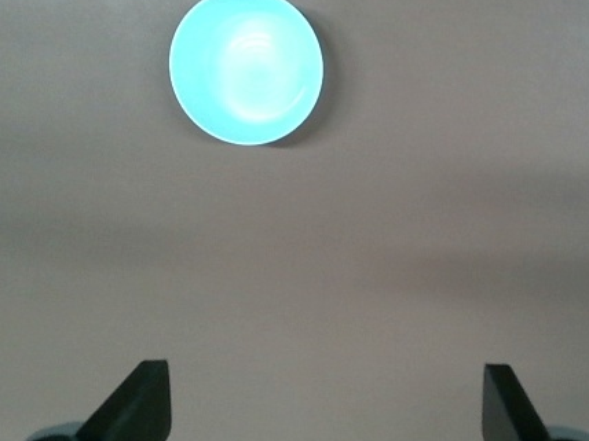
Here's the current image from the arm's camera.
- hand lateral shift for the blue bowl at (247, 65): Left 87 mm
- Vertical direction from the gripper's centerline to the blue bowl at (247, 65) in wrist view: Up
- the blue bowl at (247, 65) approach depth from the fingertips: 301 mm
